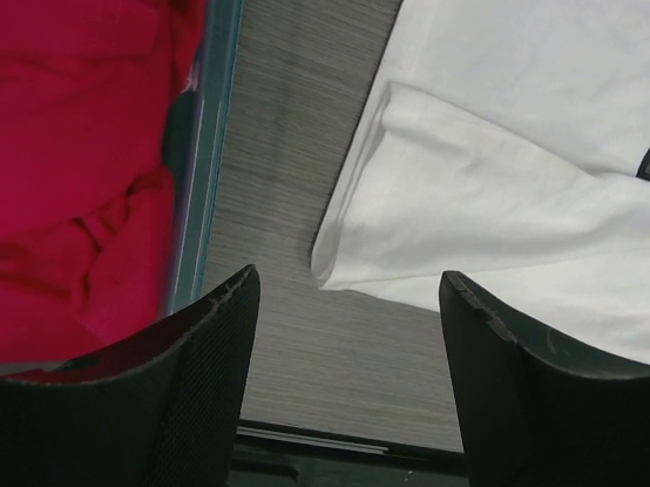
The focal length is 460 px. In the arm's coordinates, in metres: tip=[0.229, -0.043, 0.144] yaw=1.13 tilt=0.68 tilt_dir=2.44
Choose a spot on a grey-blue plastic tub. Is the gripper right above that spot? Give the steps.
Grey-blue plastic tub: at (228, 54)
Going straight down, the gripper lands at: (308, 202)
Error right in the picture ≈ -0.039 m
Error up in the picture ≈ 0.075 m
Picture right, in the arm's axes = (cos(yaw), sin(yaw)) = (cos(1.13), sin(1.13)) = (0.427, 0.904)
Picture up, in the arm's axes = (-sin(yaw), cos(yaw)) = (-0.904, 0.427)
Move = error right × picture right + error up × picture up = -0.039 × (0.427, 0.904) + 0.075 × (-0.904, 0.427) = (-0.084, -0.003) m
New position = tip + move = (0.229, -0.043) + (-0.084, -0.003) = (0.145, -0.046) m
Length of the move = √((-0.084)² + (-0.003)²) = 0.084 m
Lined up (within 0.02 m)? 0.084 ≥ 0.02, so no
